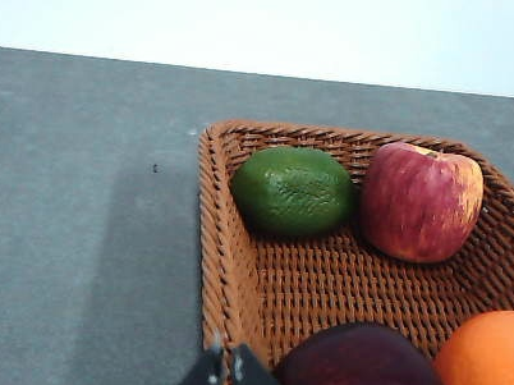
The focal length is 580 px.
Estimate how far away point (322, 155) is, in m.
0.370
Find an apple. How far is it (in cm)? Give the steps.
Pixel: (422, 193)
Edge pixels: (362, 192), (477, 217)
Span in pixels = √((477 − 362)² + (217 − 192)²) = 118 px
Real span ≈ 6.8 cm
Depth = focal length × real span ÷ span in pixels = 580 × 6.8 ÷ 118 = 33.4 cm
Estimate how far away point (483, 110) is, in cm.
70.4
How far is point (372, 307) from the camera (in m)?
0.334
